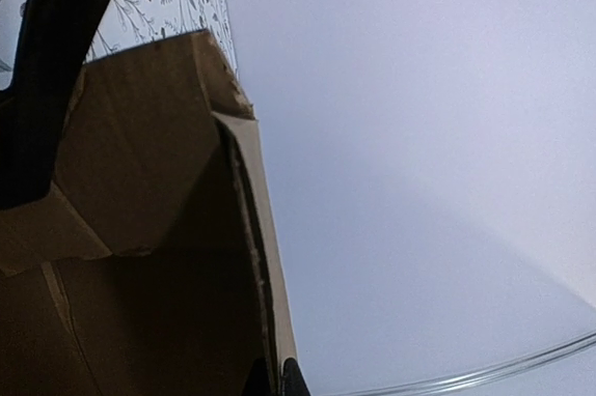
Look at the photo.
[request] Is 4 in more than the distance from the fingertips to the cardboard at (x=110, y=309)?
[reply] Yes
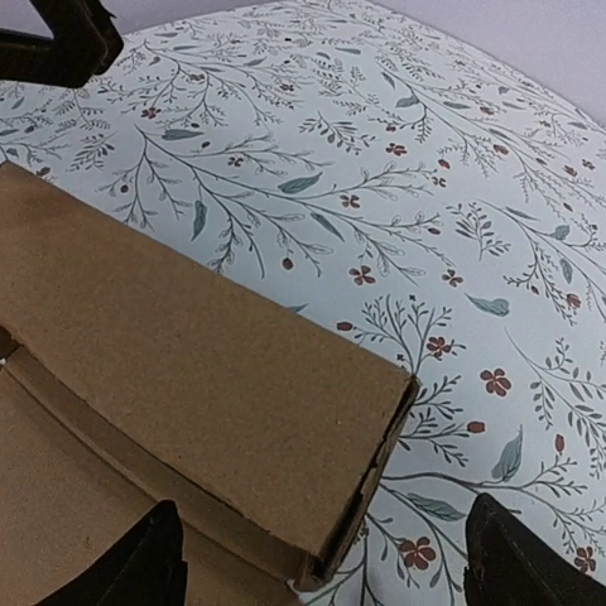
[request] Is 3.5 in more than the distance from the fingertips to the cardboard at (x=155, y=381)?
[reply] Yes
